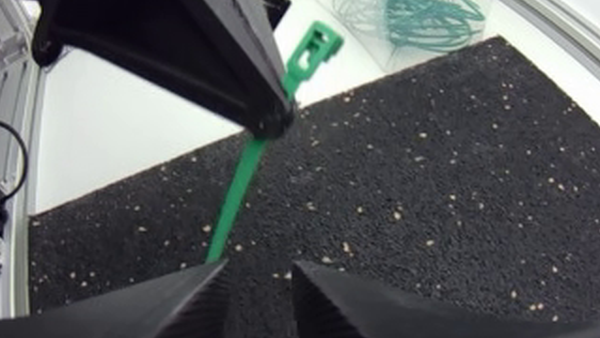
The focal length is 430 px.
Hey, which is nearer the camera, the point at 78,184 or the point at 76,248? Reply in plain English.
When the point at 78,184 and the point at 76,248 are compared by distance to the camera, the closer is the point at 76,248.

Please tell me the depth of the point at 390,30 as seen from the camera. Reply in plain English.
The point at 390,30 has a depth from the camera of 42.5 cm.

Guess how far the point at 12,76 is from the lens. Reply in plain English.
The point at 12,76 lies at roughly 54.4 cm from the camera.

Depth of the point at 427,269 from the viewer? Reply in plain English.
From the lens, the point at 427,269 is about 31.2 cm away.

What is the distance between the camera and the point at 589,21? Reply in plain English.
In this image, the depth of the point at 589,21 is roughly 43.7 cm.

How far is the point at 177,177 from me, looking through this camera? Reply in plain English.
Seen from the camera, the point at 177,177 lies at a depth of 40.1 cm.

